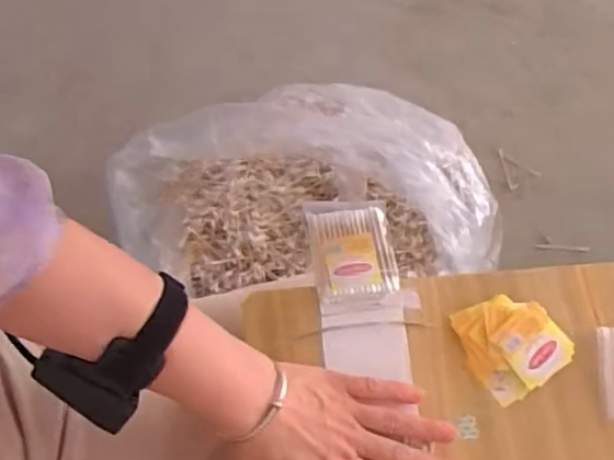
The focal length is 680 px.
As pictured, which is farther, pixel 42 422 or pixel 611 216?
pixel 611 216

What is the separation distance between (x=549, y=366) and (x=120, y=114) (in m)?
1.21

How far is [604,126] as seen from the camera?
3.693 ft

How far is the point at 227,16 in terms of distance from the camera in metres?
1.34

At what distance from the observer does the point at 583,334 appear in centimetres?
49.9

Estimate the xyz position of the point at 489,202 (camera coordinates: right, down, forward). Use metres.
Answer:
(0.252, -0.039, 0.952)

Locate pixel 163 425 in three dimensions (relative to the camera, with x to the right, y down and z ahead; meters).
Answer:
(-0.108, 0.148, 0.509)

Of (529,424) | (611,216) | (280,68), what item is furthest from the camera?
(280,68)

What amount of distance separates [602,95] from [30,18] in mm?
1184

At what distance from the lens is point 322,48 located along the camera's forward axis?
4.167ft

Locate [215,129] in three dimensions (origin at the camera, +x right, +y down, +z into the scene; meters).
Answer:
(-0.130, -0.143, 0.960)

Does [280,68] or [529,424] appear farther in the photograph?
[280,68]

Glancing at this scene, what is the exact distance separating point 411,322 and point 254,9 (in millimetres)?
969

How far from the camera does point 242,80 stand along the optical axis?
1.38 m

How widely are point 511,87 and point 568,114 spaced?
0.337ft

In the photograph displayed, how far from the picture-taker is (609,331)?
0.49m

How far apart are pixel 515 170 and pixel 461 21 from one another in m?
0.28

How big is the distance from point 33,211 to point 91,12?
1.23 m

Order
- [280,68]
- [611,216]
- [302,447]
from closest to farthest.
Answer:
[302,447]
[611,216]
[280,68]

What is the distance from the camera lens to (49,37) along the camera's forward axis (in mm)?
1498

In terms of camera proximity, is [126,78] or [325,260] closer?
[325,260]

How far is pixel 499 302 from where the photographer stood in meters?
0.50

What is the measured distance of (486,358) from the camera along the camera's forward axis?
488 millimetres
